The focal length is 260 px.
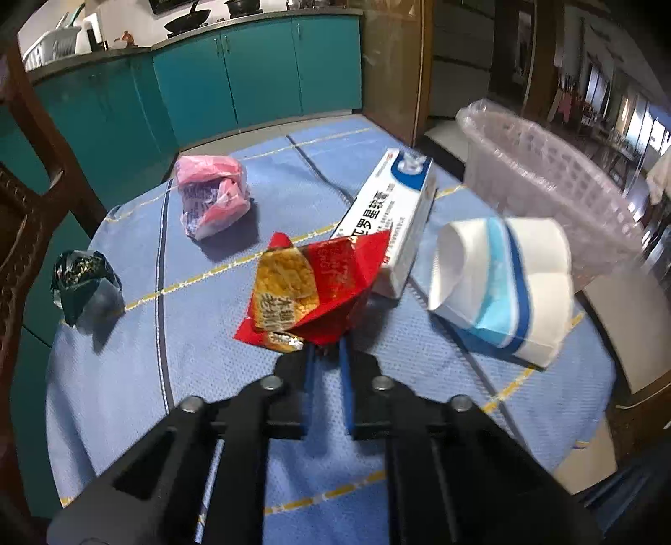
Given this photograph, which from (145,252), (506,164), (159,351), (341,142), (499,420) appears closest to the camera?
(499,420)

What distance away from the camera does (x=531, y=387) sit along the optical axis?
0.101 metres

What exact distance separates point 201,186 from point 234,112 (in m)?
1.538

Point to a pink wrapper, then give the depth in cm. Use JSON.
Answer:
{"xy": [212, 195], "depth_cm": 17.3}

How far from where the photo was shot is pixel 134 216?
0.236 m

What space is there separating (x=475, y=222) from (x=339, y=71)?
1703 mm

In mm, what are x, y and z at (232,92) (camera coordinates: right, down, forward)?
(-560, -1070, 1206)

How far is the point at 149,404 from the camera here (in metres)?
0.114

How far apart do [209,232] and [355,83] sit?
5.651 feet

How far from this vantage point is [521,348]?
0.105 m

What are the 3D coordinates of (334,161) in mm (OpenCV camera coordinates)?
(9, -115, 253)

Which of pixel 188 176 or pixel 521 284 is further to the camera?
pixel 188 176

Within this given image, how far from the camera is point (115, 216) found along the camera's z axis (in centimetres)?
24.5

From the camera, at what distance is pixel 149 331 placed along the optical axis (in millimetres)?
147

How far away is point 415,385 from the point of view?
11.6 cm

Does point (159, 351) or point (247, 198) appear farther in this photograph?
point (247, 198)

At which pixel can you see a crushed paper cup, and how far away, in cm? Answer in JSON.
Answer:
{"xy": [503, 285], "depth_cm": 11.1}

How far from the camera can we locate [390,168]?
7.31 inches

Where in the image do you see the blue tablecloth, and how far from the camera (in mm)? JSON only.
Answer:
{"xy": [210, 377], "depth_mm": 127}

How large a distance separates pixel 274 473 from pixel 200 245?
173mm

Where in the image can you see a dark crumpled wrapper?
(80, 281)
